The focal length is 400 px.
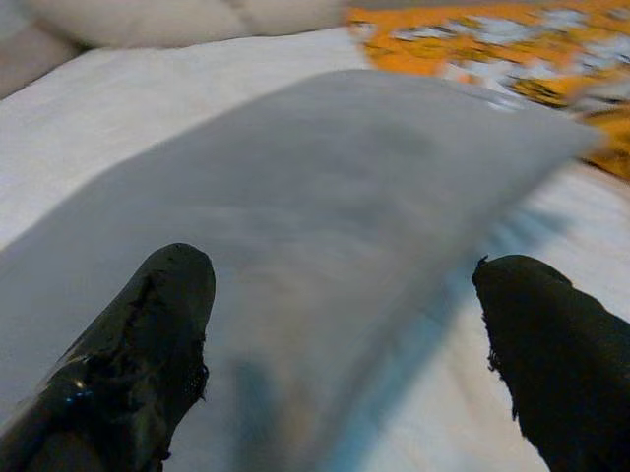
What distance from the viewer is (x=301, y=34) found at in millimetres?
851

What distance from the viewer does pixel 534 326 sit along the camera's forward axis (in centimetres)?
7.9

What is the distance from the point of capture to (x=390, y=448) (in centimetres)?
22.5

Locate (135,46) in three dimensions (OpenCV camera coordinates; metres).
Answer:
(-0.415, -0.429, 0.915)

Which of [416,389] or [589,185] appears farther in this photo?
[589,185]

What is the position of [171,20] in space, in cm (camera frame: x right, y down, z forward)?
(-31.7, -47.1, 87.9)

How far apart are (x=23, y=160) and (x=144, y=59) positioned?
0.392 meters

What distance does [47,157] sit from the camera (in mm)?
553

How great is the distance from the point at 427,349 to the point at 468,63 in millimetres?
639

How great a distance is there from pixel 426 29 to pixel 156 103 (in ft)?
1.900

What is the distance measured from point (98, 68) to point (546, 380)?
0.984 m

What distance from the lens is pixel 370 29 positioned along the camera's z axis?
85.2cm

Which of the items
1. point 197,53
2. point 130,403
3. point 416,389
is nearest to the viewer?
point 130,403

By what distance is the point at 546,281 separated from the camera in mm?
83

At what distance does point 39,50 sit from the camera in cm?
87.9

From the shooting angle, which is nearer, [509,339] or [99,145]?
[509,339]

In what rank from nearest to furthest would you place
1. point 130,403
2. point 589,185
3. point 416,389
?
point 130,403
point 416,389
point 589,185

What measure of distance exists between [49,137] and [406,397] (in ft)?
2.095

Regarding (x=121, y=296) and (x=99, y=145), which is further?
(x=99, y=145)

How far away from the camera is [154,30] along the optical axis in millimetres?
892

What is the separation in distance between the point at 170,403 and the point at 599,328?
7.6 centimetres

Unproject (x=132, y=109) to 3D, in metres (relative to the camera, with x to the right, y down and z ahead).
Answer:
(-0.299, -0.200, 0.649)

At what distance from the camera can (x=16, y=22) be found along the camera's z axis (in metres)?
0.852
